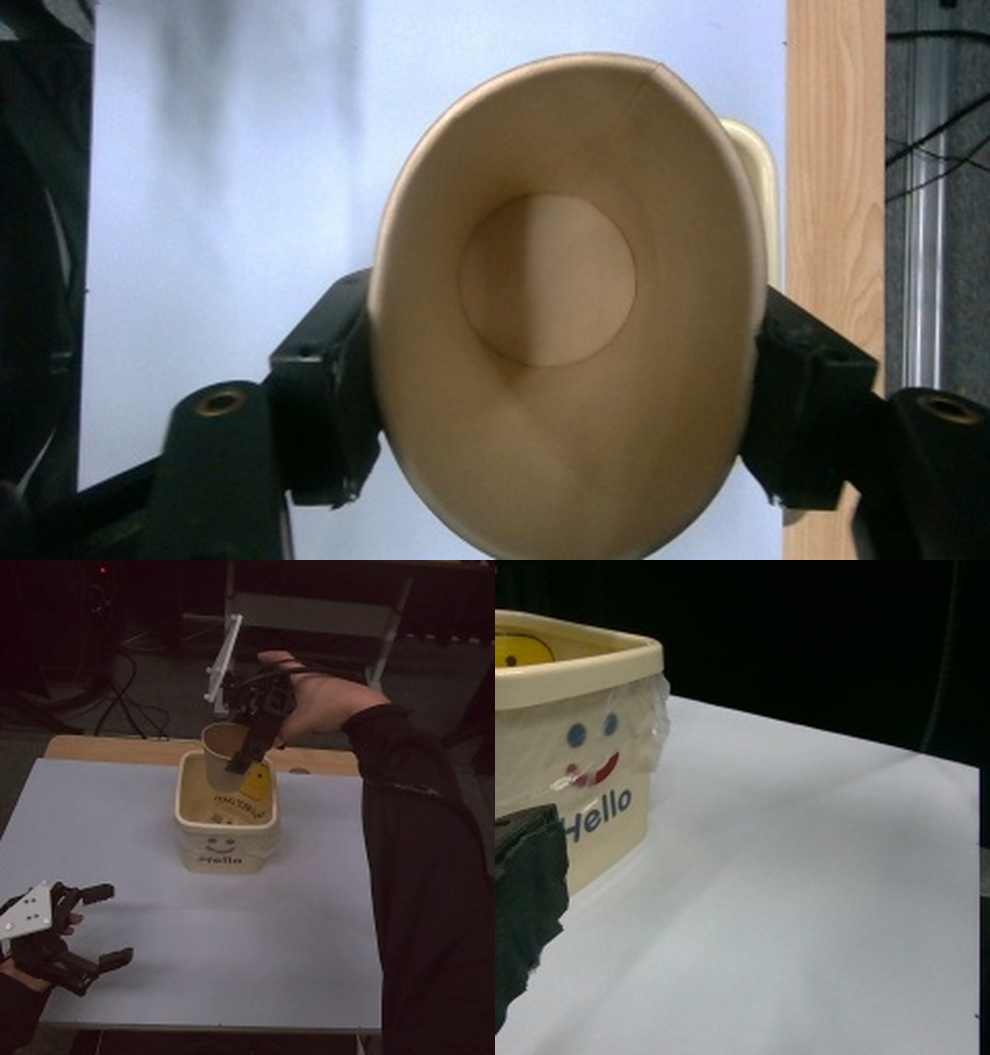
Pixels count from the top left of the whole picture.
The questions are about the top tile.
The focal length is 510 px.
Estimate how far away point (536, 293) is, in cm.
15.8
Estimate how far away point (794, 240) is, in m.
0.399
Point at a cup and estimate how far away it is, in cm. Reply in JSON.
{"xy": [573, 305], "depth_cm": 15.7}
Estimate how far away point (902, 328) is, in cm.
110.6
